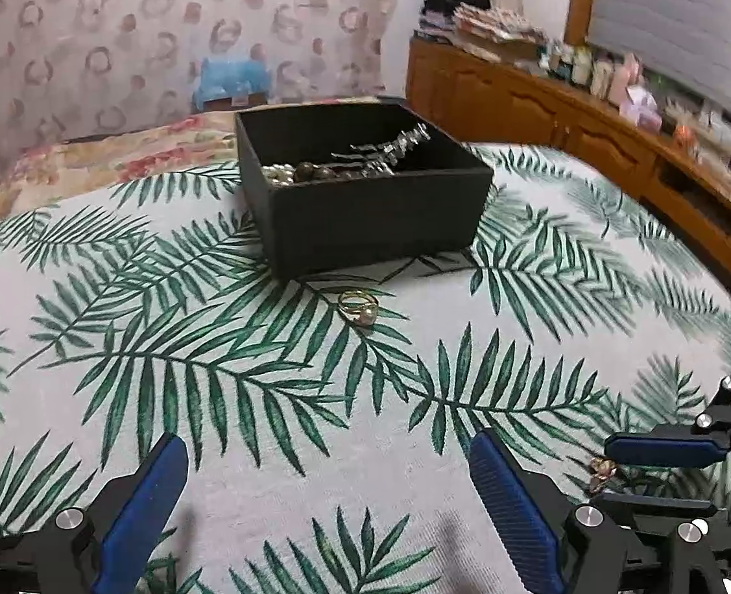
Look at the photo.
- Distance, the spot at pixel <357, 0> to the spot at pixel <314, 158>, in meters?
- 1.965 meters
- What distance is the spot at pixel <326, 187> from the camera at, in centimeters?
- 17.9 centimeters
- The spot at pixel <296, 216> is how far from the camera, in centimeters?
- 18.4 centimeters
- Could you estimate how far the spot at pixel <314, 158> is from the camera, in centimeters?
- 29.2 centimeters
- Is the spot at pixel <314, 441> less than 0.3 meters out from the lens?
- yes
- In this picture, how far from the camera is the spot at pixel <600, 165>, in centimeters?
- 115.2 centimeters
